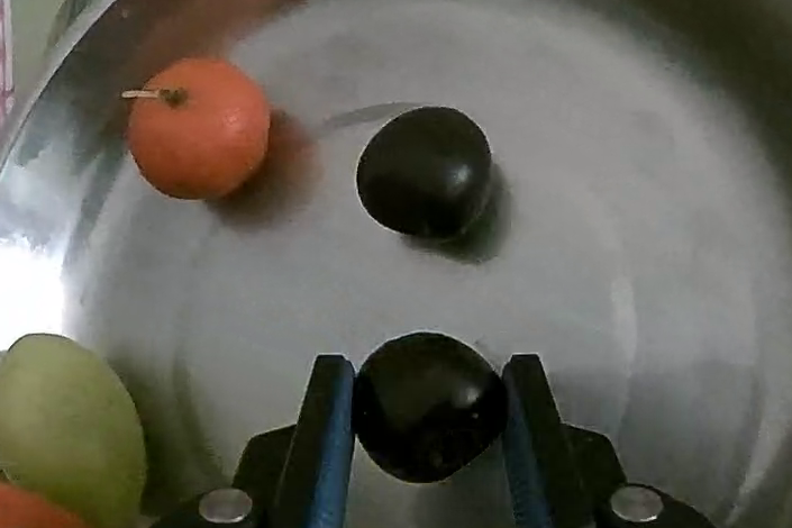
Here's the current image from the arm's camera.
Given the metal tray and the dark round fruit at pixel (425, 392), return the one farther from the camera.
The metal tray.
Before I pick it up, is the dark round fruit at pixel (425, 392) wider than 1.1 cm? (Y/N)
Y.
